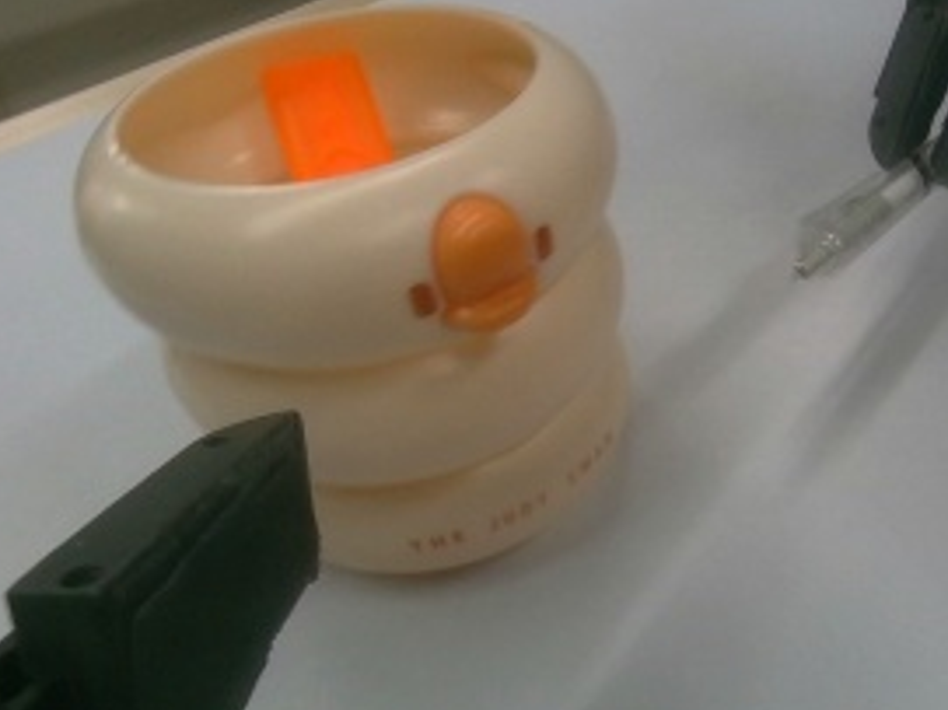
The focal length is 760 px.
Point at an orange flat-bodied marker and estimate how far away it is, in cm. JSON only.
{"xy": [320, 92], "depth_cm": 16.5}
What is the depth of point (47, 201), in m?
0.322
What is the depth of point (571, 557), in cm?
18.1
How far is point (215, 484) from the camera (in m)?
0.075
